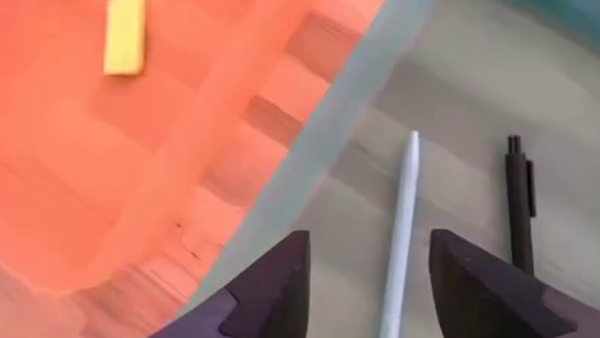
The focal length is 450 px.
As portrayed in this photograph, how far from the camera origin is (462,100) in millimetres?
238

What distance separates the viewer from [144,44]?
10.75 inches

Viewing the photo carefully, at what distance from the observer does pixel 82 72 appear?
278mm

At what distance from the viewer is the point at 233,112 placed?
0.259 m

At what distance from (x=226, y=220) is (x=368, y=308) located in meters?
0.092

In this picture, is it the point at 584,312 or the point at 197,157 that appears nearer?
the point at 584,312

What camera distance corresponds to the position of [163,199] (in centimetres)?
26.0

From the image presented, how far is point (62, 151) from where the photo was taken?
0.274 metres

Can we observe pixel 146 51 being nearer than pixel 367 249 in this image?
No

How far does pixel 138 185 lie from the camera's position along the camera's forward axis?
0.866 ft

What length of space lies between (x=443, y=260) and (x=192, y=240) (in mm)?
189

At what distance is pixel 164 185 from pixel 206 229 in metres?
0.035

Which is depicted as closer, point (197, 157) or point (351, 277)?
point (351, 277)

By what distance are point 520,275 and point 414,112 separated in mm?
174

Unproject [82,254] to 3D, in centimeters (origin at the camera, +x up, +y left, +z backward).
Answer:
(-4.9, 12.5, -26.5)

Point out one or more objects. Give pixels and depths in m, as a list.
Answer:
- black pen (517, 203): 0.221 m
- white pen (396, 269): 0.231 m

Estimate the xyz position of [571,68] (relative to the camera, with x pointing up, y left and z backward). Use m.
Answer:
(0.054, -0.147, -0.230)

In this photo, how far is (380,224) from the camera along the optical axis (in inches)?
9.40
